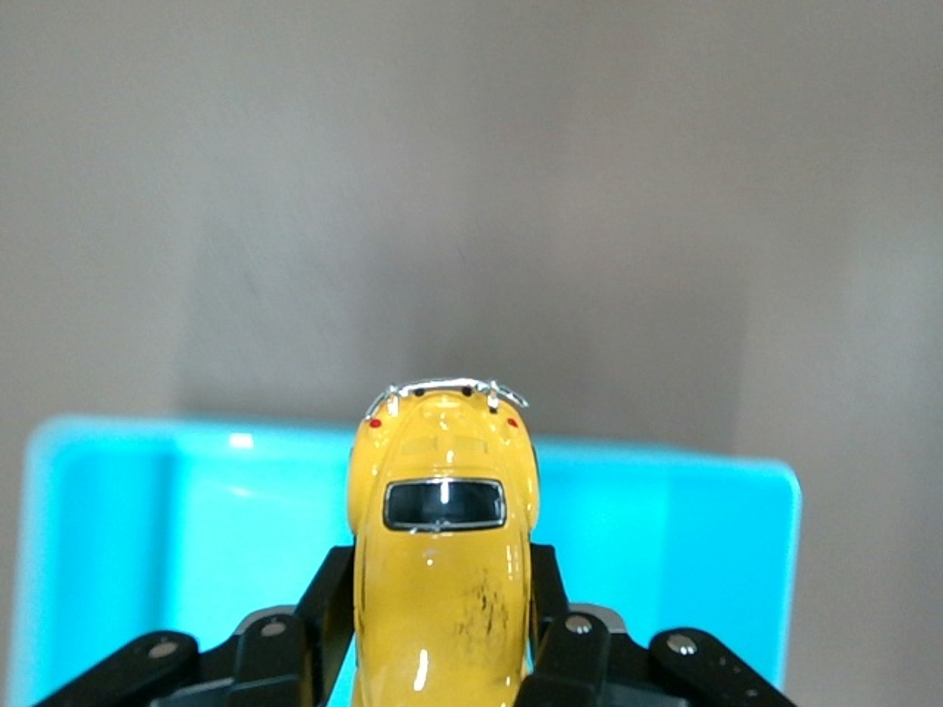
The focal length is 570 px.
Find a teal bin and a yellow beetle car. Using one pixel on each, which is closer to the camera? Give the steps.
Teal bin: at (184, 526), depth: about 30.1 cm
Yellow beetle car: at (444, 494), depth: about 12.6 cm
Depths: 12.6 < 30.1
Closer to the camera: yellow beetle car
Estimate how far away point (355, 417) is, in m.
0.322
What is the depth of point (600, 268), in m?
0.350
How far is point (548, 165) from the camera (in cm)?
34.2
